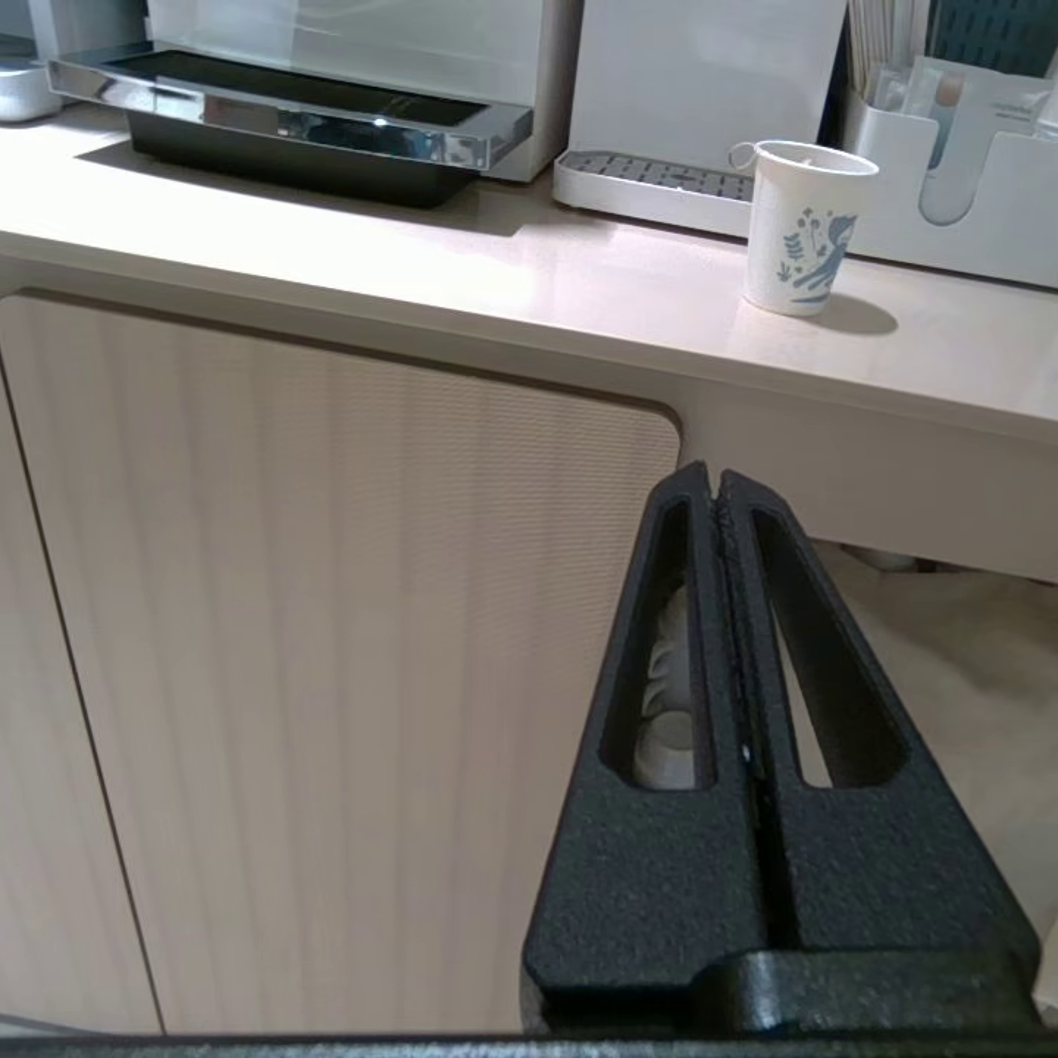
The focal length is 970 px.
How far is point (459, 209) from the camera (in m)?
0.684
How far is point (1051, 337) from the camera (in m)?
0.642
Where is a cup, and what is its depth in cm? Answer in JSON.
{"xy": [810, 178], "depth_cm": 54.1}
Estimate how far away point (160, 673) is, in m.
0.699
